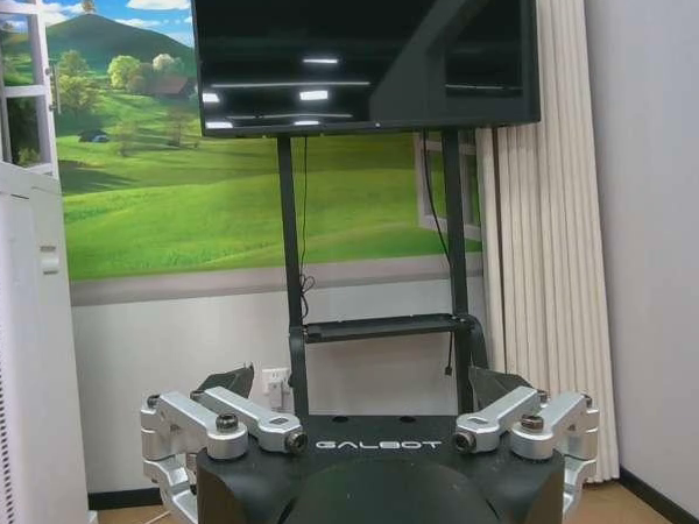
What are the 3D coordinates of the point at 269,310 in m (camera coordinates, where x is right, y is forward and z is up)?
(-0.265, 1.505, -0.161)

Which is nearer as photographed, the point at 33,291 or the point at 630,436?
the point at 33,291

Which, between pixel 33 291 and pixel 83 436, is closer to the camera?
pixel 33 291

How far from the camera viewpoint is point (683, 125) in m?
1.15

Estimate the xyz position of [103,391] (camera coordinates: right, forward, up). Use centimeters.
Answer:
(-81.5, 147.1, -43.0)

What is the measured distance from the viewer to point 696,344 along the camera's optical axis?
1.15 metres

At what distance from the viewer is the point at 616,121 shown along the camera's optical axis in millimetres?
1362

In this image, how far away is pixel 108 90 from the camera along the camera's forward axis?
1452mm

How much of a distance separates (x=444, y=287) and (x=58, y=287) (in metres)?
1.15

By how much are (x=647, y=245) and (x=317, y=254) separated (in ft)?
3.18

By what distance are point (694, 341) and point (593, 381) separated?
34.2cm

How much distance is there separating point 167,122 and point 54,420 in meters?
0.94

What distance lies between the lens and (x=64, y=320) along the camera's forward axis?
46.43 inches

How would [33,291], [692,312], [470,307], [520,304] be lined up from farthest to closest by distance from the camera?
[470,307], [520,304], [692,312], [33,291]

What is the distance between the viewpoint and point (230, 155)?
1485mm

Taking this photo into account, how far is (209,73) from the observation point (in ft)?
3.98

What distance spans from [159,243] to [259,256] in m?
0.33

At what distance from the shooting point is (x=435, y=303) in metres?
1.55

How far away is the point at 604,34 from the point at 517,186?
1.715ft

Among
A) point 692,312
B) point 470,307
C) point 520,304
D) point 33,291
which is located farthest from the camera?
point 470,307

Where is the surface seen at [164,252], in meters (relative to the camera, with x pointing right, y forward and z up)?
(-0.604, 1.476, 0.032)

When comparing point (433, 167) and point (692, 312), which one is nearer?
point (692, 312)

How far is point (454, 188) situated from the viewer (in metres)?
1.42
